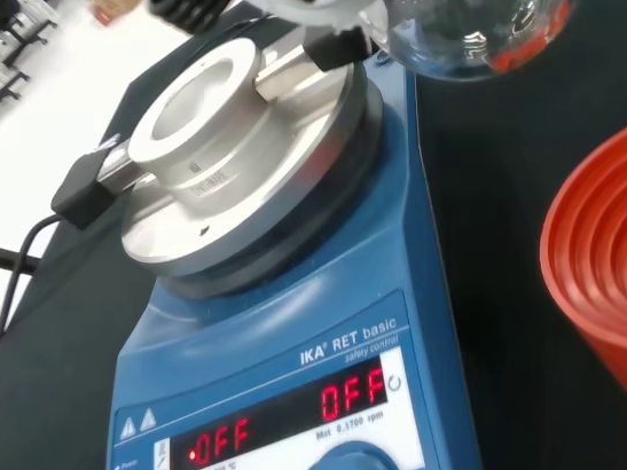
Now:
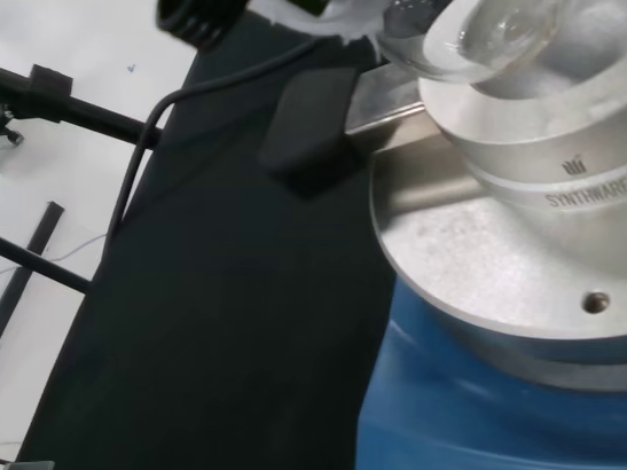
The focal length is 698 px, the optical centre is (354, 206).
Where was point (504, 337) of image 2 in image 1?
[169, 263]
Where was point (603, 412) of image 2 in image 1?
[235, 303]
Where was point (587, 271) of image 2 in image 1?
[205, 219]
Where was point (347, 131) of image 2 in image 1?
[98, 179]
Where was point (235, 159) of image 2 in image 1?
[92, 264]
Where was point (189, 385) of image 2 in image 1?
[44, 425]
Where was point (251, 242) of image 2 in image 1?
[97, 317]
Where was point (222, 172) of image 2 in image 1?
[82, 275]
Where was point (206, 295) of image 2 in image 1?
[62, 362]
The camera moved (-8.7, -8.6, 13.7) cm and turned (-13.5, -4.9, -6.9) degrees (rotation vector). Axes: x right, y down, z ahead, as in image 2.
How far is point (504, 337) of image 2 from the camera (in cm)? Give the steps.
In image 1: (169, 263)
Lens distortion: small
With the camera's turn undone = (169, 263) rotated by (13.5, 4.9, 6.9) degrees = (234, 79)
Disparity in x = 234 - 504 = -270 px
Pixels from centre = 234 - 354 = -120 px
Depth = (focal length * move right - pixels from centre * move ahead) / disparity = (698 * (-8.7) - (-120) * 13.7) / (-270) = (-6072.6 - (-1644)) / (-270) = -4428.6 / (-270) = 16.4 cm
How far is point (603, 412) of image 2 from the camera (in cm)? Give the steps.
In image 1: (235, 303)
Lens distortion: small
With the camera's turn undone = (235, 303) rotated by (13.5, 4.9, 6.9) degrees = (295, 127)
Disparity in x = 295 - 603 = -308 px
Pixels from centre = 295 - 354 = -59 px
Depth = (focal length * move right - pixels from centre * move ahead) / disparity = (698 * (-8.7) - (-59) * 13.7) / (-308) = (-6072.6 - (-808.3)) / (-308) = -5264.3 / (-308) = 17.1 cm
